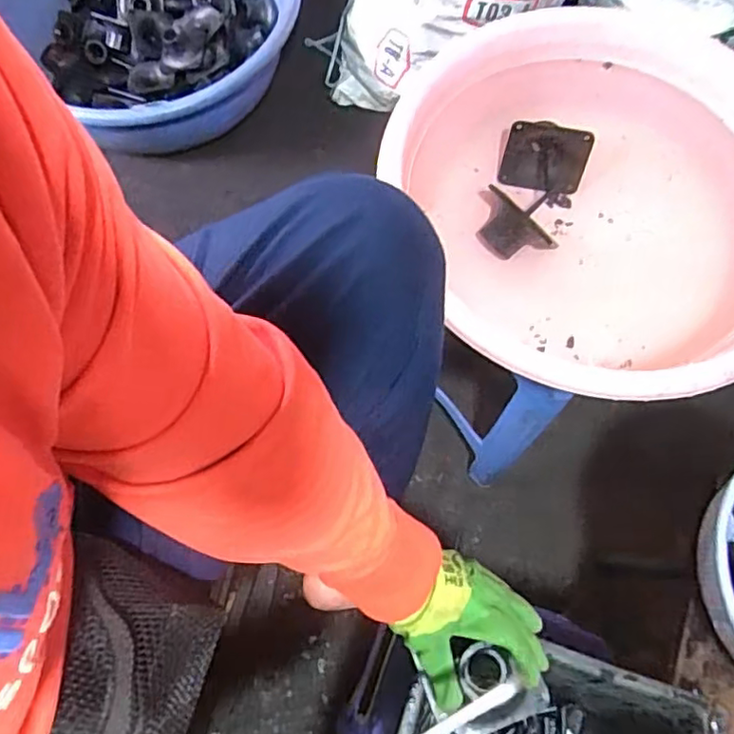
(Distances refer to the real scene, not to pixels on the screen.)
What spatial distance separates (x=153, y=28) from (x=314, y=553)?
1238 mm

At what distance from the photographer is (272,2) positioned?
1317 mm

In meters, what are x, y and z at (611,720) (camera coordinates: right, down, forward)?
(0.257, 0.374, 0.656)

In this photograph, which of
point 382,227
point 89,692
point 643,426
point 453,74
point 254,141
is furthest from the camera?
point 254,141

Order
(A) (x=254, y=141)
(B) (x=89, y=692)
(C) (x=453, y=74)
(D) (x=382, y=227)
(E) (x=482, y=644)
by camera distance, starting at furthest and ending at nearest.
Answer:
(A) (x=254, y=141) > (C) (x=453, y=74) > (E) (x=482, y=644) > (D) (x=382, y=227) > (B) (x=89, y=692)

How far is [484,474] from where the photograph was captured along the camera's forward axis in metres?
1.03

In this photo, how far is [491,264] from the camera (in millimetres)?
689

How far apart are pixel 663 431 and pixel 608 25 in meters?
0.60

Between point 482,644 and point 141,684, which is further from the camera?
point 482,644

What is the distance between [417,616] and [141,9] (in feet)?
4.22

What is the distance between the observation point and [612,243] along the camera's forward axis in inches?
27.75

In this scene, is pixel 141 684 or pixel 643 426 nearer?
pixel 141 684

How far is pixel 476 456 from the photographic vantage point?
3.235 ft

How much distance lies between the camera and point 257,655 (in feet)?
3.14

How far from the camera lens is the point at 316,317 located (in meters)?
0.38

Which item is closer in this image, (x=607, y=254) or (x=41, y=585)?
(x=41, y=585)

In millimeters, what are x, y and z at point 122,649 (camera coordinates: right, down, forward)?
(-116, 134, 286)

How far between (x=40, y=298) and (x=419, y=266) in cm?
30.7

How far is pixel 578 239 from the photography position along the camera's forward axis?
702 mm

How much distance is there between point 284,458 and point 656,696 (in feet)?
1.29

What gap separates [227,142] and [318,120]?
8.21 inches

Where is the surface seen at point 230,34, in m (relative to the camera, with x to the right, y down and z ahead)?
(-0.281, -0.680, 1.250)

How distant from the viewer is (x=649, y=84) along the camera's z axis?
715 mm
